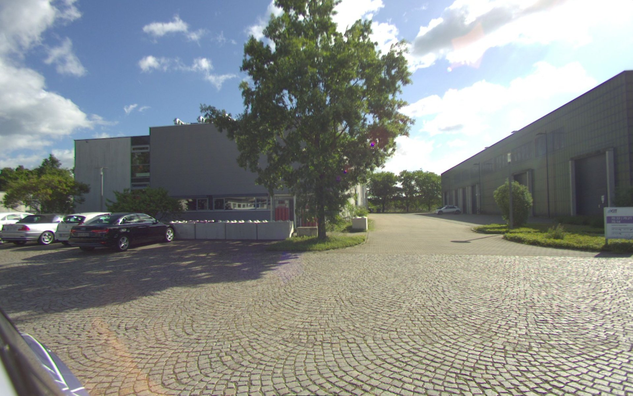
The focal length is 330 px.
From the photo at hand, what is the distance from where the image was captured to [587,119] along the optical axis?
26.9 metres

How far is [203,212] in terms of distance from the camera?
28.3 m

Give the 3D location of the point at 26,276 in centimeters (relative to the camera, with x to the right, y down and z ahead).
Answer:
(-738, 199, 852)

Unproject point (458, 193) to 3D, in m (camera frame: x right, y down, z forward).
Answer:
(31.98, -0.72, 71.89)

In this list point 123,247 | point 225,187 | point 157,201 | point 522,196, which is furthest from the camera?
point 225,187

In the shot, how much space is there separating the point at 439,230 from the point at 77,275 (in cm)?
1792

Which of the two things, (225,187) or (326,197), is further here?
(225,187)

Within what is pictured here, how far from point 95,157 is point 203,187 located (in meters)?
11.5

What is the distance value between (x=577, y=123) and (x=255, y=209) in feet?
92.6

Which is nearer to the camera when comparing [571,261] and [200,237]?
[571,261]

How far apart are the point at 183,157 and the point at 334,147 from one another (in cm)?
1991

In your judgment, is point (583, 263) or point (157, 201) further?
point (157, 201)

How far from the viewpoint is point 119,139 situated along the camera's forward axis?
30223mm

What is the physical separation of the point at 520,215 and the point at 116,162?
106ft

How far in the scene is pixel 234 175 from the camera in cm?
2782

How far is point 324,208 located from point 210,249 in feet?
16.5

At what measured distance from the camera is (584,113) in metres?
27.2

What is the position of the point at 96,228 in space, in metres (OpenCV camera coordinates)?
(-7.76, 1.11, 11.85)

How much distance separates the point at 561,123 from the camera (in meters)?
30.4

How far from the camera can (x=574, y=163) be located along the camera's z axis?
93.3ft

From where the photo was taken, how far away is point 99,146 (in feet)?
100

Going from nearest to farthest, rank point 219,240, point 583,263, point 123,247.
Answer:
point 583,263
point 123,247
point 219,240

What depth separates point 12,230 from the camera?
46.7 ft
